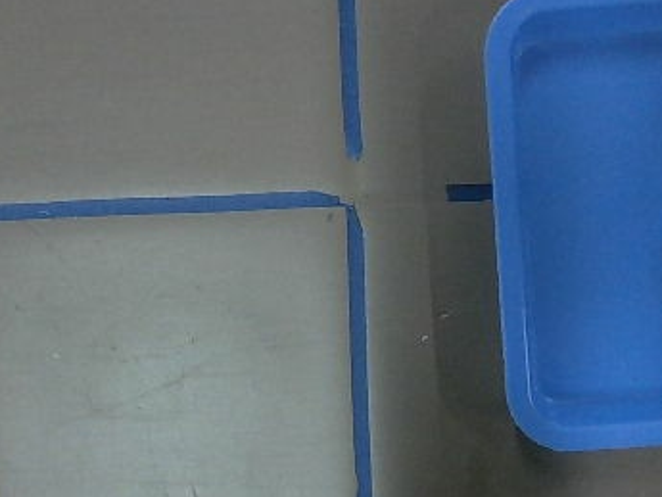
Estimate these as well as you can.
depth from camera for the surface at 62,142
(Unit: mm)
543 mm.
For this image, determine the depth of the surface at 329,440. (Unit: mm)
545 mm.
So how far away from us is the surface at 56,10 in this picture (mm)?
542 mm.
Determine the distance from the surface at 329,440 to the surface at 338,396. (Unit: mm)
28 mm.
From this vantage point, how far off is the surface at 286,89 (mm)?
541 mm.
